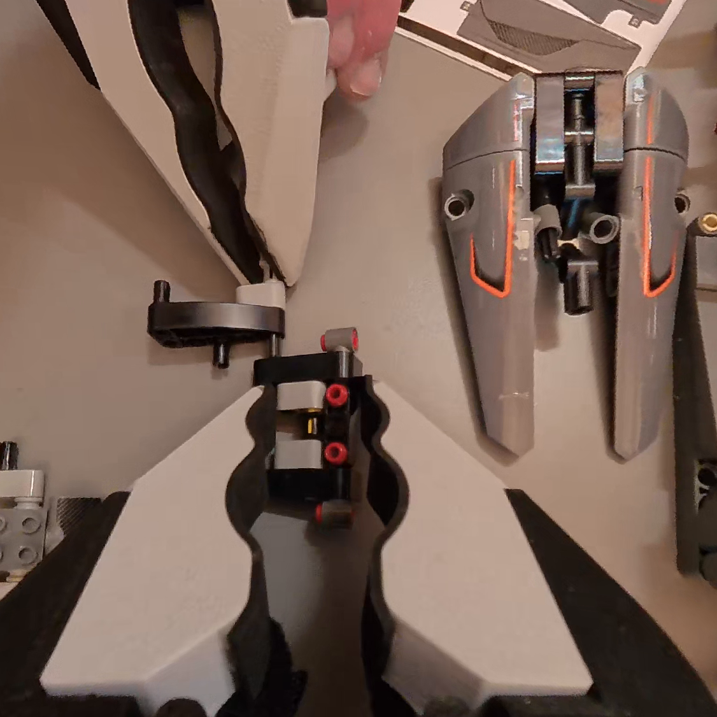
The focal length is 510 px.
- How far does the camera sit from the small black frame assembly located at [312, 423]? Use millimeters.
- 142 mm
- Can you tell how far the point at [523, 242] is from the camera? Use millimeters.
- 156 mm
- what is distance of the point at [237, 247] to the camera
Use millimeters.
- 155 mm
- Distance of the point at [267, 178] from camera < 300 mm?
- yes
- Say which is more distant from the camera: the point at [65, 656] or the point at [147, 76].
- the point at [147, 76]
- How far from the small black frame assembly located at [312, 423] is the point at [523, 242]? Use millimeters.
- 78 mm
